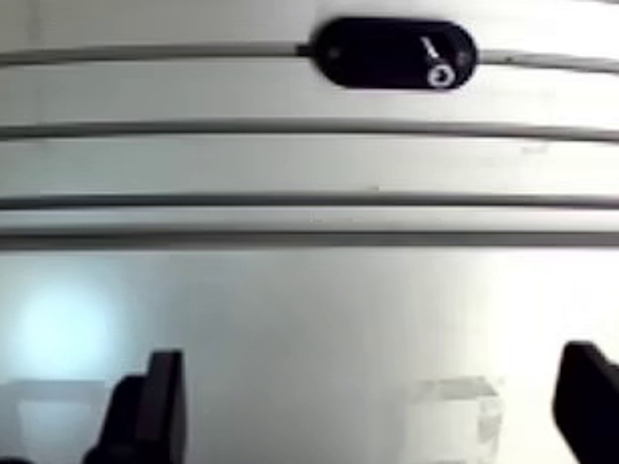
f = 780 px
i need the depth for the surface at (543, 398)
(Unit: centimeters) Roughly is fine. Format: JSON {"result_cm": 59}
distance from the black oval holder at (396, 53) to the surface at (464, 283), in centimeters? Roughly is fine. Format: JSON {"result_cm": 17}
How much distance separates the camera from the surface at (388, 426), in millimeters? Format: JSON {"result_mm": 587}
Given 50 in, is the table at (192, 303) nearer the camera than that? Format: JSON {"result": true}
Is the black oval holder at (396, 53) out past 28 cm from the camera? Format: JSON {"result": true}
